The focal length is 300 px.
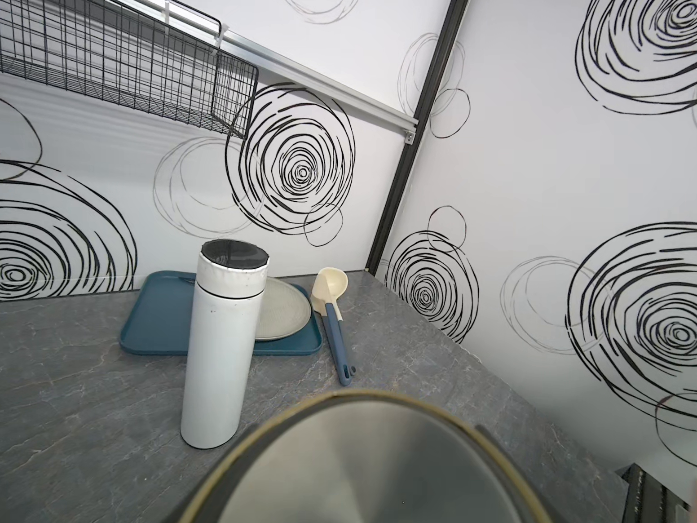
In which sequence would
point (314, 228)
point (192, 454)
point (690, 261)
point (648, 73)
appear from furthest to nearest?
1. point (314, 228)
2. point (648, 73)
3. point (690, 261)
4. point (192, 454)

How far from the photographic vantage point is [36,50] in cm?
40.7

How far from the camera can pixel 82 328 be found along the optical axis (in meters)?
0.46

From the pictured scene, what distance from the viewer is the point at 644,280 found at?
498 mm

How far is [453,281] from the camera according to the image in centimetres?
78.3

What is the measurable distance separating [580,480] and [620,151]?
53.6cm

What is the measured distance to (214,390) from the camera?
0.33m

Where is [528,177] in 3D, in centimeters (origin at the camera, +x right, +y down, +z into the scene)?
(39.5, -17.2, 63.5)

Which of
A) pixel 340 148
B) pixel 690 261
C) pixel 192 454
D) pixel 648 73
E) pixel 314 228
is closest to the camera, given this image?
pixel 192 454

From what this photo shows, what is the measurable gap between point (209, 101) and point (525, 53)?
0.65 m

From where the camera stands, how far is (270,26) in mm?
539

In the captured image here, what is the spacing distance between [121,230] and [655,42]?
970 millimetres

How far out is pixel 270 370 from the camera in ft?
1.60

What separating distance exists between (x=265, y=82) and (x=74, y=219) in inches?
15.21

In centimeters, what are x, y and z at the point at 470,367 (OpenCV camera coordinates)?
(27.0, 21.9, 64.4)

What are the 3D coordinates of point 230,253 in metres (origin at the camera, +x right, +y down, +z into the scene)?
(-0.113, -0.007, 0.298)

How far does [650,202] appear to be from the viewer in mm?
491

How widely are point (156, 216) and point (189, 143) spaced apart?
140 mm

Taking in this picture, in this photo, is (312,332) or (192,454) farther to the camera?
(312,332)

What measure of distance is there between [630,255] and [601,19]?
41.3 cm

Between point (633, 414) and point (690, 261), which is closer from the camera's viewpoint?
point (690, 261)

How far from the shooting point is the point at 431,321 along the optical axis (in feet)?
2.76

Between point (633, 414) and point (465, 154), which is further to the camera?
point (465, 154)
